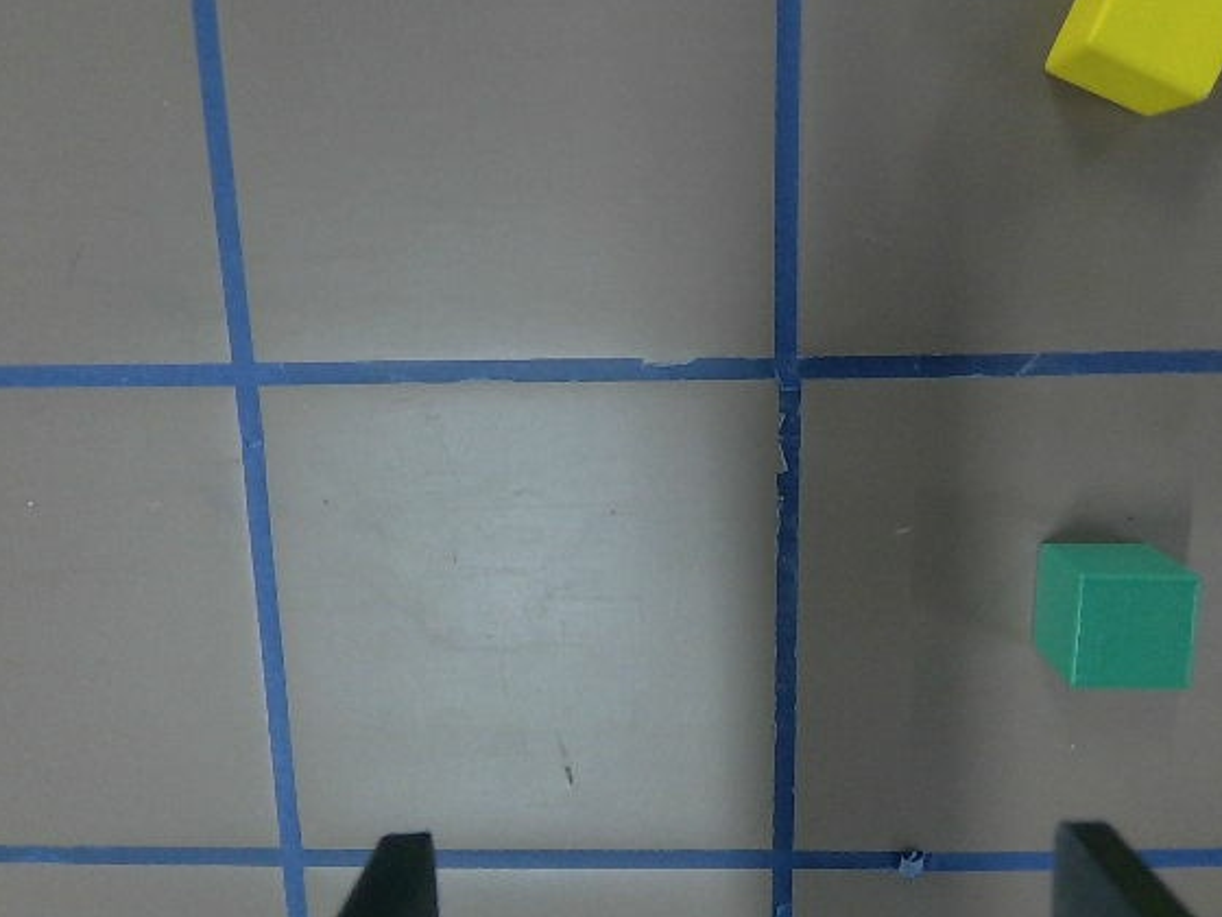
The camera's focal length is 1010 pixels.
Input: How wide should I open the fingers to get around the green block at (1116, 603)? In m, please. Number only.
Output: 0.063
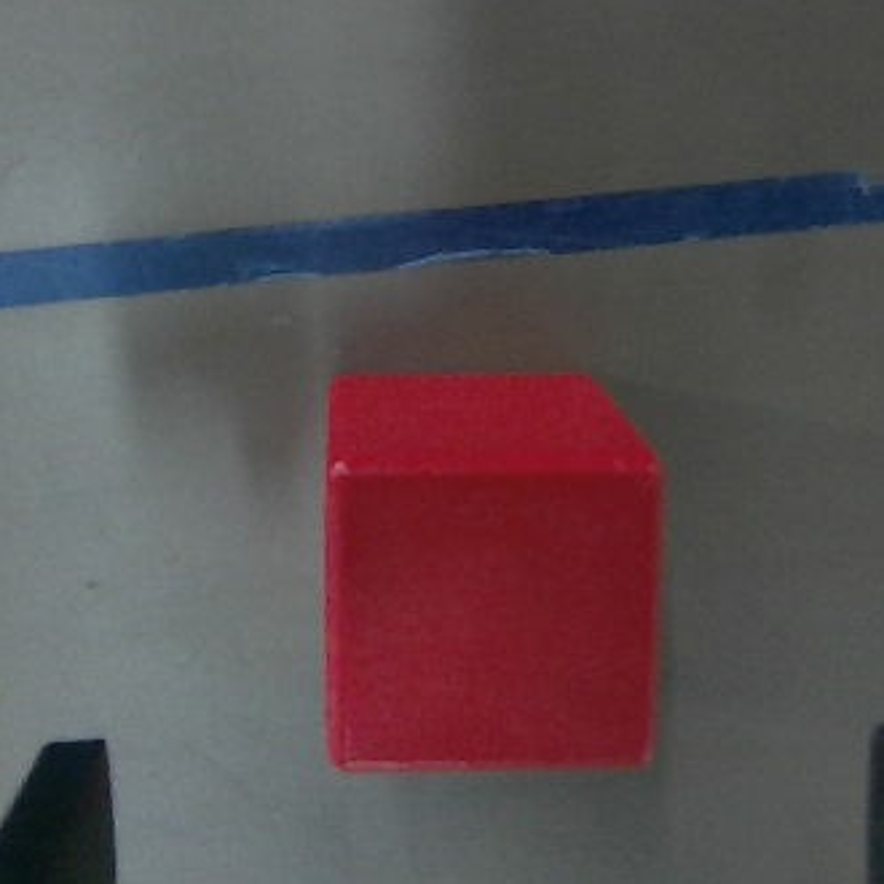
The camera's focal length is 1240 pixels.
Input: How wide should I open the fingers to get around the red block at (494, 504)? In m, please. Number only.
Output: 0.047
